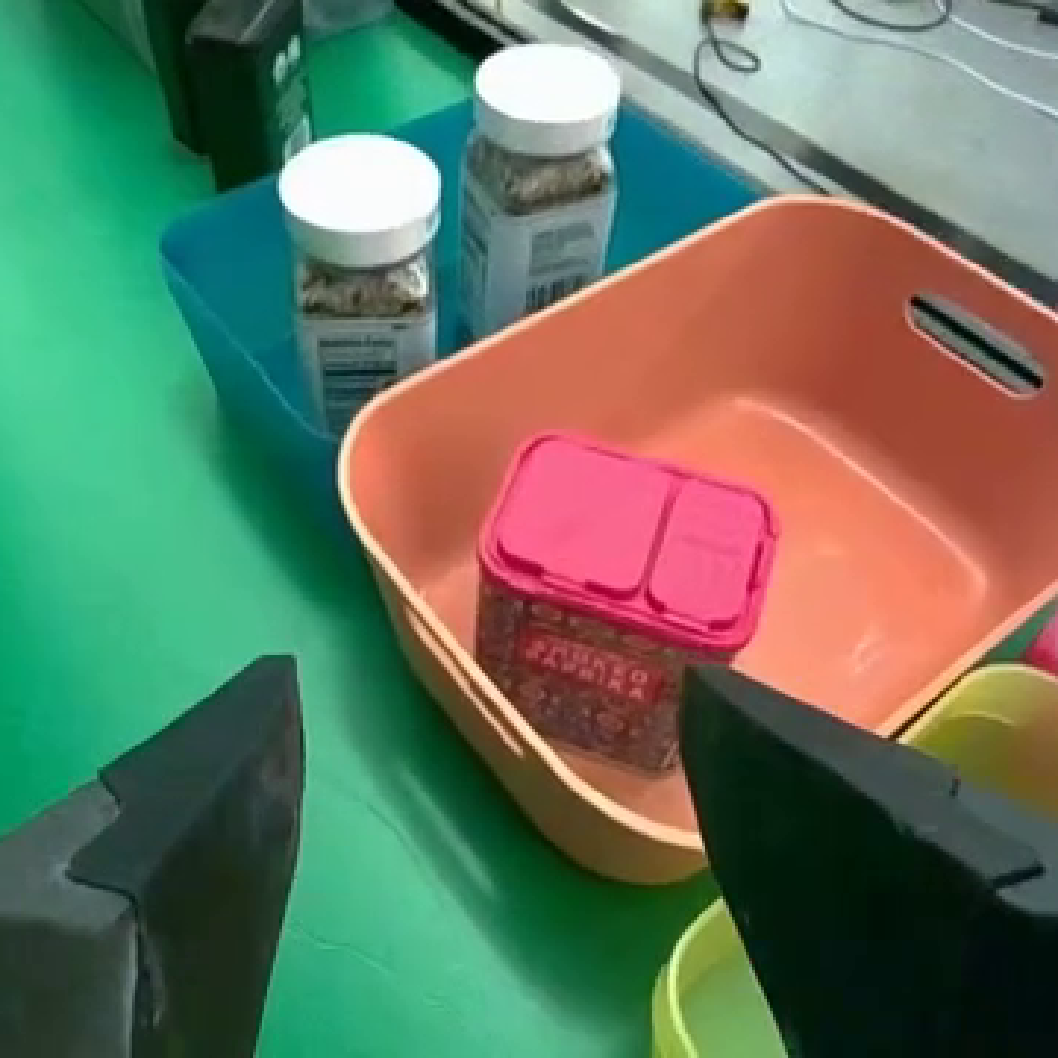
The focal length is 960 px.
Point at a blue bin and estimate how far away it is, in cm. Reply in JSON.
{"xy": [227, 280], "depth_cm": 34.9}
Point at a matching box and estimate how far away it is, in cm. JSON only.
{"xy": [627, 601], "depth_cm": 21.7}
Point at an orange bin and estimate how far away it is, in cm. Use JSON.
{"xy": [985, 442], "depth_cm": 30.1}
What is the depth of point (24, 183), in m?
0.46
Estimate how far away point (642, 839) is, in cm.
19.3
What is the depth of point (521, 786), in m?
0.25
